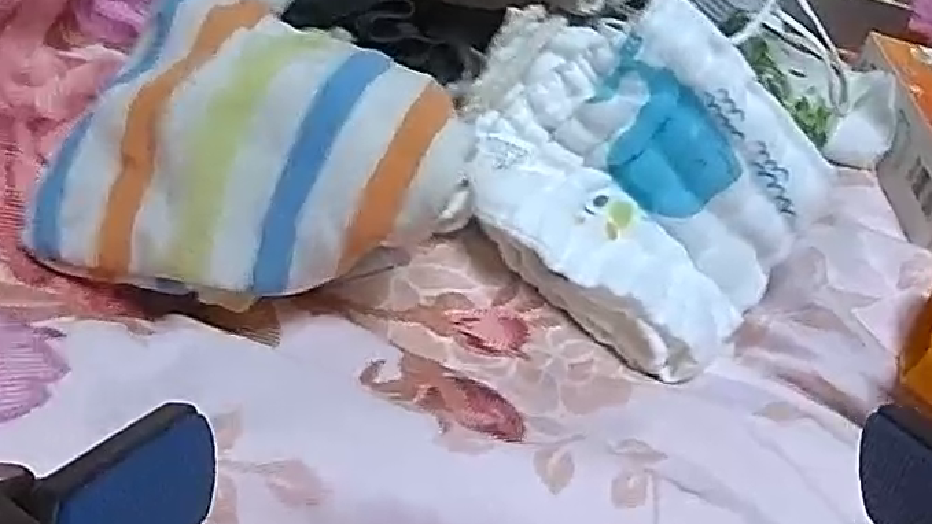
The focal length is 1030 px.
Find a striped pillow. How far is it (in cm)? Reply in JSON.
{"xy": [247, 159], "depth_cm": 27.0}
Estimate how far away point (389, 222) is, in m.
0.268
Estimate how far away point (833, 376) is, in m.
0.346
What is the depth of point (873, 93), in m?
0.489
